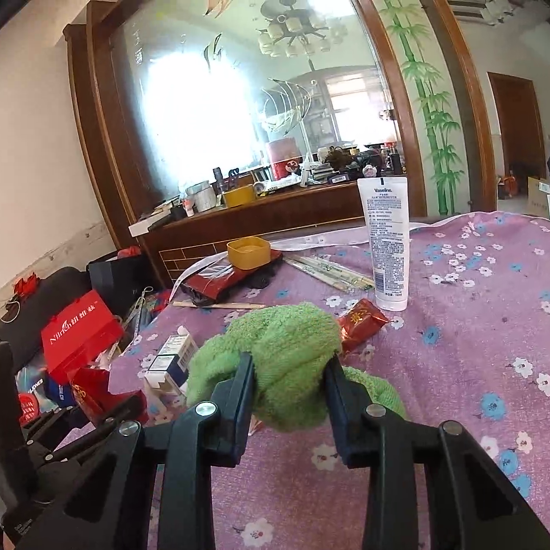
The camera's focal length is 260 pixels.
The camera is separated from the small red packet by 25 cm.
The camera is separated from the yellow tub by 42 cm.
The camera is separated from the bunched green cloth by 10 cm.
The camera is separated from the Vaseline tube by 27 cm.
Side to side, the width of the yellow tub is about 7 cm.
